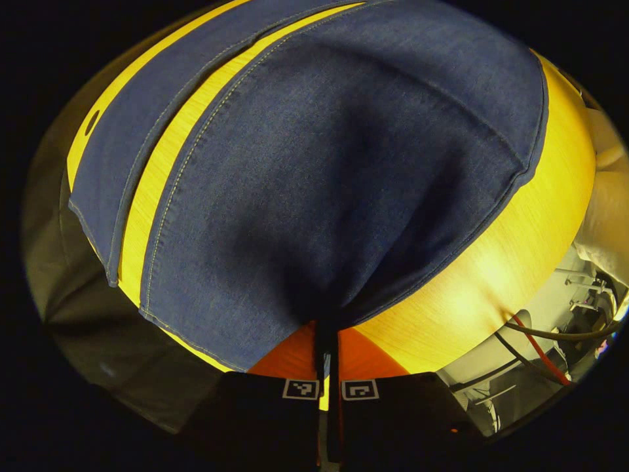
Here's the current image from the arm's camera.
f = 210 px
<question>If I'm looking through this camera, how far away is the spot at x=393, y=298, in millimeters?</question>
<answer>Looks like 102 millimeters.</answer>
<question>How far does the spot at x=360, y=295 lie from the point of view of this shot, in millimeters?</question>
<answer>Roughly 109 millimeters.</answer>
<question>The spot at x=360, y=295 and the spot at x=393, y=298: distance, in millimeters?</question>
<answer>Around 18 millimeters.</answer>
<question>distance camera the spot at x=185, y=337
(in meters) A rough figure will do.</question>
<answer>It's about 0.14 meters away.</answer>
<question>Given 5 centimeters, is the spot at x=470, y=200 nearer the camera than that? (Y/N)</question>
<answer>N</answer>
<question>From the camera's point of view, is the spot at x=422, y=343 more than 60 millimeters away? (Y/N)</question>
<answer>Y</answer>
